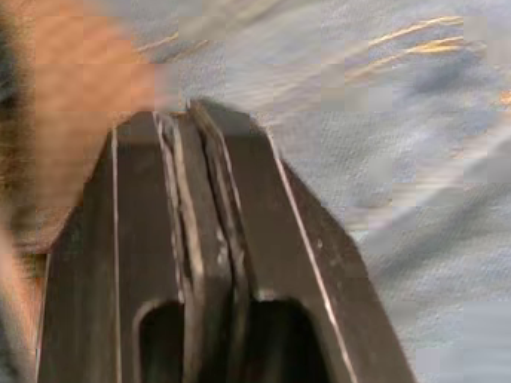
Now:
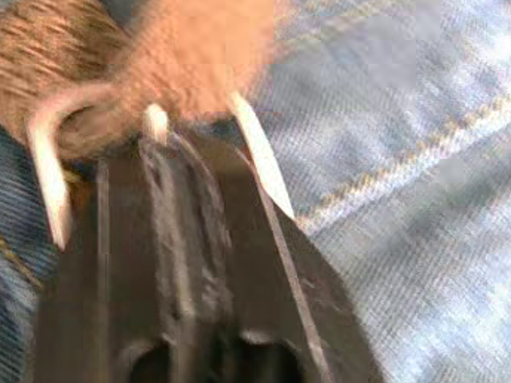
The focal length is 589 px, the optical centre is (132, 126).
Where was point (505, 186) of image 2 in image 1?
[430, 256]
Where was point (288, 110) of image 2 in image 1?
hidden
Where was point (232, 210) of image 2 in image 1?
on the gripper
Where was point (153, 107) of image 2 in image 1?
moved
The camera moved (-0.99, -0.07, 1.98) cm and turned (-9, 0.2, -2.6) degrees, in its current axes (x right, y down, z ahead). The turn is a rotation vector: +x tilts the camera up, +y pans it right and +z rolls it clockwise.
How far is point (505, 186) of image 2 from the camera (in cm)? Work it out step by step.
In image 1: (430, 256)
Lens distortion: too large to triangulate
Estimated depth ≈ 12.6 cm
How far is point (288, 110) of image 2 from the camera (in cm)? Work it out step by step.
In image 1: hidden, so can't triangulate
Estimated depth ≈ 12.2 cm
